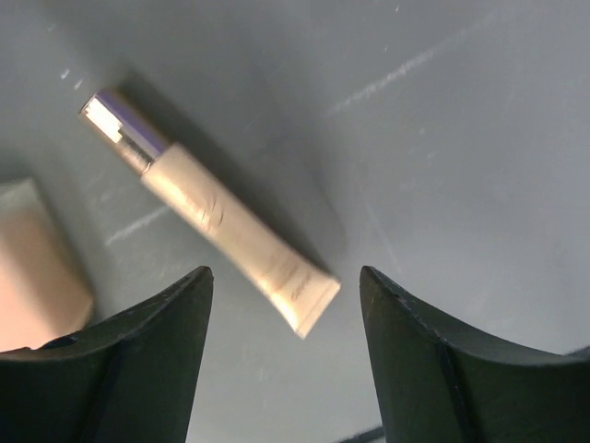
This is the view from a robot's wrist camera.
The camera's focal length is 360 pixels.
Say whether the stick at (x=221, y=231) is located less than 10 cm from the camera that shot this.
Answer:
no
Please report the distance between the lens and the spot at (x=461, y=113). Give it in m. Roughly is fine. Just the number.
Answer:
0.14
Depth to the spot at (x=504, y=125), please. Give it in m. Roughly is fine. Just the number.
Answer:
0.14
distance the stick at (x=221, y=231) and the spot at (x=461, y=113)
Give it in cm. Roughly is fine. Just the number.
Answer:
11
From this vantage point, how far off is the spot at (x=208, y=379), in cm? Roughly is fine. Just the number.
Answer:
20
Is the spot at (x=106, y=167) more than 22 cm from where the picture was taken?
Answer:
no
